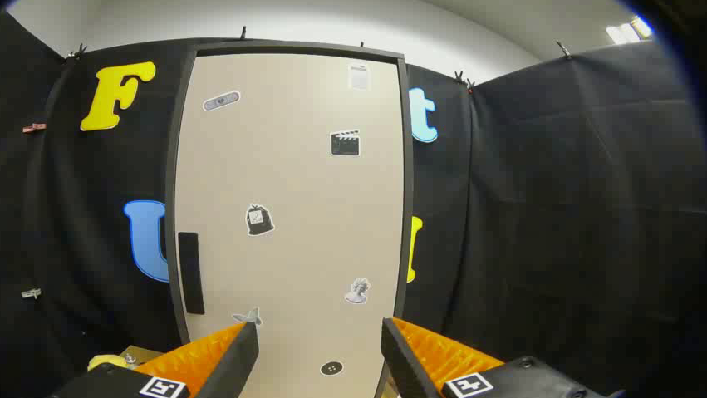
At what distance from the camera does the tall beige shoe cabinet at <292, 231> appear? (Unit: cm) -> 37.8 centimeters
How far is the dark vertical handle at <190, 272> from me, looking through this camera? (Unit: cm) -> 33.0 centimeters
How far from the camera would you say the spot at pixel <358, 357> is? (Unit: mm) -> 404 millimeters
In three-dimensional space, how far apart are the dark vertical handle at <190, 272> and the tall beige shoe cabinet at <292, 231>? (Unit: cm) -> 17.0 centimeters
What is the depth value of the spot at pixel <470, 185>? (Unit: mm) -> 1220 millimeters
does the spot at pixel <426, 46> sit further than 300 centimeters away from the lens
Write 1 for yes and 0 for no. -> 0
